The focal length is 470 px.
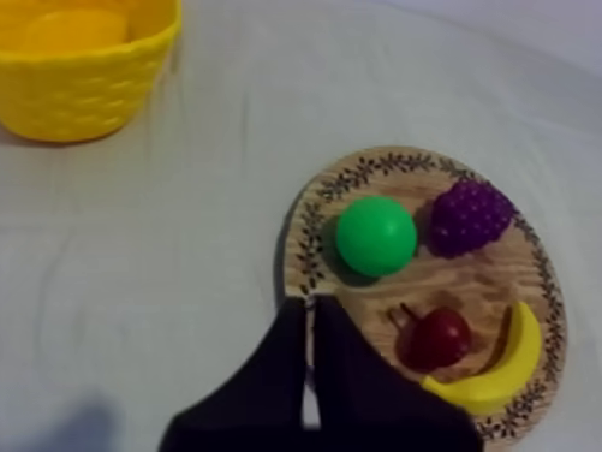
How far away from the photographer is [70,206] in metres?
0.361

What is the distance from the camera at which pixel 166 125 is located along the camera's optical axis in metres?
0.436

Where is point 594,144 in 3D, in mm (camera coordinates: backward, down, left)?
(-717, -150, -536)

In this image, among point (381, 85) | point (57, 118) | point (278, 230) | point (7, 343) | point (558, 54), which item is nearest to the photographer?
point (7, 343)

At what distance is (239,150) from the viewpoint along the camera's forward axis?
1.467 feet

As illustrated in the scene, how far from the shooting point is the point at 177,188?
40.3 centimetres

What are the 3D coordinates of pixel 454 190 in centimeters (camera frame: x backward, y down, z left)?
(-44.7, -3.6, -15.4)

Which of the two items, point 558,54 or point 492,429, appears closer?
point 492,429

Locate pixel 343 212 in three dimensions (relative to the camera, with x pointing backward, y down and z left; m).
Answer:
(-0.397, -0.012, -0.036)

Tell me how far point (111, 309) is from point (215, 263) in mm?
94

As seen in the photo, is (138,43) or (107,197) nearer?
(138,43)

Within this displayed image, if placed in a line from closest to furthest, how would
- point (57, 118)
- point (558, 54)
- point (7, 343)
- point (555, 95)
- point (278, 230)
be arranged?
point (7, 343) → point (57, 118) → point (278, 230) → point (555, 95) → point (558, 54)

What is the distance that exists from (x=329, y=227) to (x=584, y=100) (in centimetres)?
73.2

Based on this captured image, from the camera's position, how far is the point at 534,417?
38.3cm

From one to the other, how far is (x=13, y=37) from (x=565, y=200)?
724 mm

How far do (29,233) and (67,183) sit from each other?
0.059m

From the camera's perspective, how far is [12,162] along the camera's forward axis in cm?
36.1

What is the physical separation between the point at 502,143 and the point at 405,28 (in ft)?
0.808

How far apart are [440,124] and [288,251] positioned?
11.84 inches

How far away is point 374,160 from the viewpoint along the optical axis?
0.484 metres

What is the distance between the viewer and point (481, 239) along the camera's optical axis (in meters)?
0.435

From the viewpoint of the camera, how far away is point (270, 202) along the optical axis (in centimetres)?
42.6
